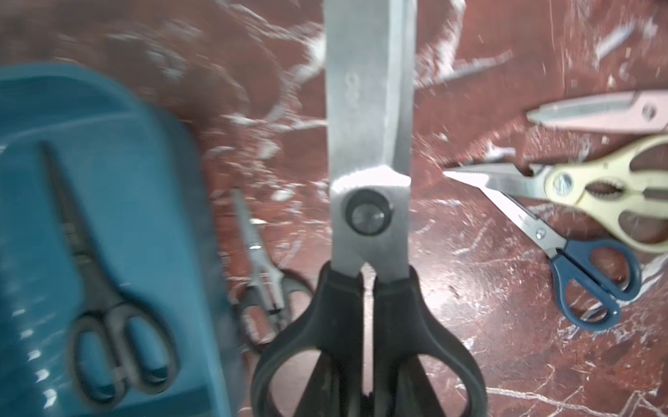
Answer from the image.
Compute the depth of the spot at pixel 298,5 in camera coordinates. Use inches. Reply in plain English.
Along the camera's viewing axis, the spot at pixel 298,5 is 8.1 inches out.
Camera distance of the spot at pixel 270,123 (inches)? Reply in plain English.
The depth at the spot at pixel 270,123 is 8.7 inches.
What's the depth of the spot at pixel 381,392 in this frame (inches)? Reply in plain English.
The photo places the spot at pixel 381,392 at a depth of 3.5 inches.
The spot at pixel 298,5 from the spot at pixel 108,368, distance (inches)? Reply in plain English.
The spot at pixel 108,368 lies at a distance from the spot at pixel 298,5 of about 10.7 inches.
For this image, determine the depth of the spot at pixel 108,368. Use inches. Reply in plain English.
The spot at pixel 108,368 sits 10.0 inches from the camera.
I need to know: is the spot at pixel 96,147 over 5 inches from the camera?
Yep.
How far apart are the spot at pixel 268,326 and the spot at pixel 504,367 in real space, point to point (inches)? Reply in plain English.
The 3D distance between the spot at pixel 268,326 and the spot at pixel 504,367 comes to 7.4 inches.
